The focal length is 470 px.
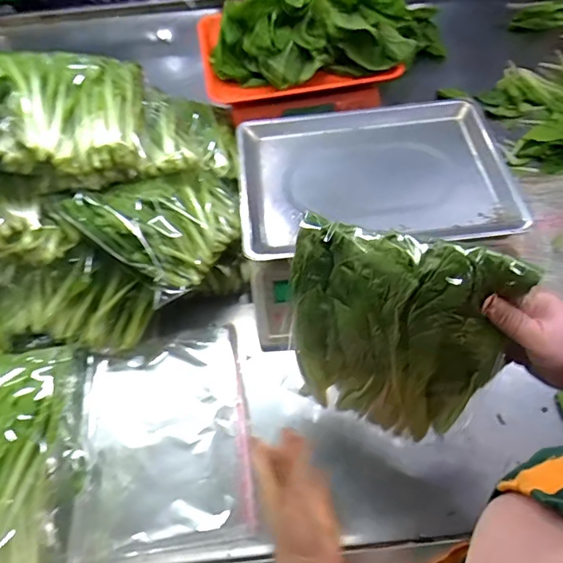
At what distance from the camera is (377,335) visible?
0.410 m

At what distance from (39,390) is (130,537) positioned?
0.186 meters

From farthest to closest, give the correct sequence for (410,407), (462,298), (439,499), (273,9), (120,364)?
(273,9), (120,364), (439,499), (410,407), (462,298)

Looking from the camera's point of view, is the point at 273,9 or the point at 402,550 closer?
the point at 402,550

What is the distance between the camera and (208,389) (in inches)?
23.03

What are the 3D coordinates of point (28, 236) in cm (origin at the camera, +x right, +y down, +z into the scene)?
(-28.9, -5.1, 53.4)

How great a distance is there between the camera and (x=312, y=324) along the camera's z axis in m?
0.448

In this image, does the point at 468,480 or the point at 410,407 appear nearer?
the point at 410,407

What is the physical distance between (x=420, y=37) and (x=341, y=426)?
82.4 cm

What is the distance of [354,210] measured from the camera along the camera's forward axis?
621 mm

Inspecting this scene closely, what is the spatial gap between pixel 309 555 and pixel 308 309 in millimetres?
203

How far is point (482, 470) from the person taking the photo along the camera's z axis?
52.2cm

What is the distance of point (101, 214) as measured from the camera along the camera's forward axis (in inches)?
20.76

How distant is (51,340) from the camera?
558 mm

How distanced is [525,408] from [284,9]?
63.3 centimetres

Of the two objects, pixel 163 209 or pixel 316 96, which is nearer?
pixel 163 209

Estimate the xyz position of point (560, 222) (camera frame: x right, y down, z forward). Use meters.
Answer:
(0.415, -0.088, 0.698)

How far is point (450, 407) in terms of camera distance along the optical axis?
0.417 metres

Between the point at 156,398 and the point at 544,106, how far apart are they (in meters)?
0.831

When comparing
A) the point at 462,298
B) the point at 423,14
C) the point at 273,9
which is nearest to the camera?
the point at 462,298

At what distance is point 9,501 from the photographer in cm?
41.1

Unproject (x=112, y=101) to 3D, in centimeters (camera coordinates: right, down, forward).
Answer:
(-20.2, -21.5, 56.0)

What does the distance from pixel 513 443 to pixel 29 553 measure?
50.9 cm
